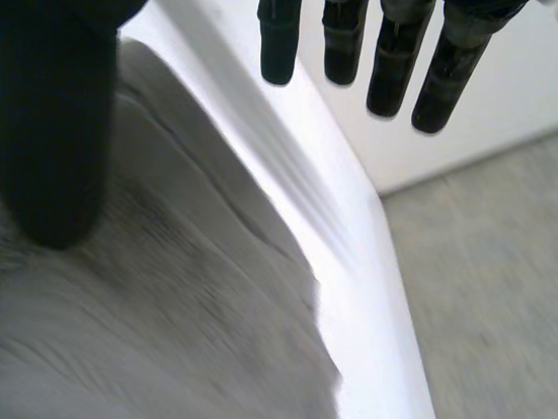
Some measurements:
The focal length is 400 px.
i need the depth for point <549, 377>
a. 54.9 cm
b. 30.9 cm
a

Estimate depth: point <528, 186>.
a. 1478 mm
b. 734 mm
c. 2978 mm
b

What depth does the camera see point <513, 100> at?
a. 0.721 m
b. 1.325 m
a

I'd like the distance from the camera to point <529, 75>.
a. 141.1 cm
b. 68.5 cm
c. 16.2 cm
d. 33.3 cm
b

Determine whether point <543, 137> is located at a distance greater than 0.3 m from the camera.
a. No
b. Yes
b

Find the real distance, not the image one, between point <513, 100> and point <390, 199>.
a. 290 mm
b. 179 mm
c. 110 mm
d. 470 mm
a

